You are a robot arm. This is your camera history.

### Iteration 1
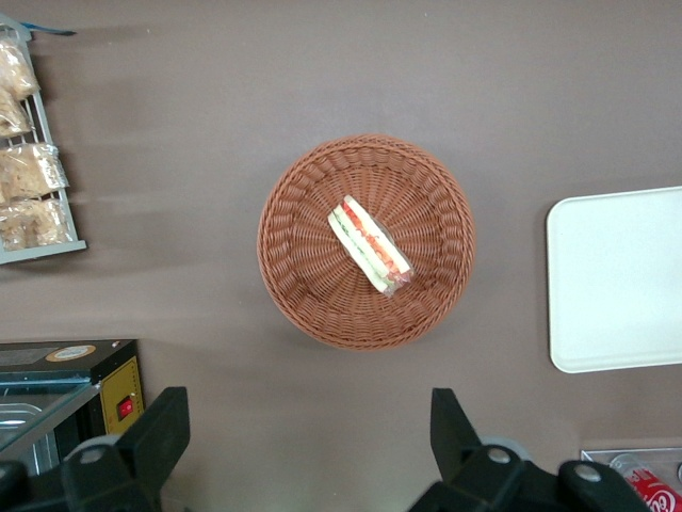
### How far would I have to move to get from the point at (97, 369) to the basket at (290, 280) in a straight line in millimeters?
280 millimeters

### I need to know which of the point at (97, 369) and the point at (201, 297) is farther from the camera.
the point at (201, 297)

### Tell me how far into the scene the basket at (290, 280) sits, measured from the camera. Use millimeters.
602 millimeters

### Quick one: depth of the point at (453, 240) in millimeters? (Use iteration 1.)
573 millimeters


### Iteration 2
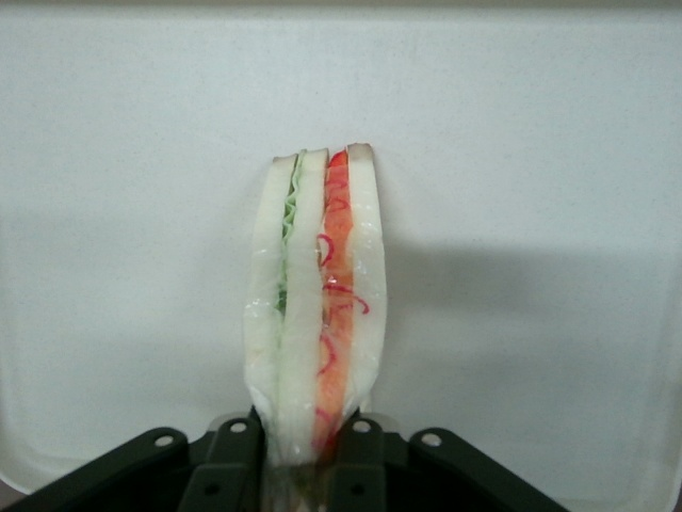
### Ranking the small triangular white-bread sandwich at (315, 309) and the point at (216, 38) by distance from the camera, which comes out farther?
the point at (216, 38)

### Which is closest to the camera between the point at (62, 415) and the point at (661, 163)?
the point at (661, 163)

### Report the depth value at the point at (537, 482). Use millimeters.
228 millimeters

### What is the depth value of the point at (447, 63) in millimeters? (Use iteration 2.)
188 millimeters

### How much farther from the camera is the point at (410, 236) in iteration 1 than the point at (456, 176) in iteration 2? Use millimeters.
398 millimeters

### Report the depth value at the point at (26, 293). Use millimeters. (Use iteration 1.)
638 millimeters

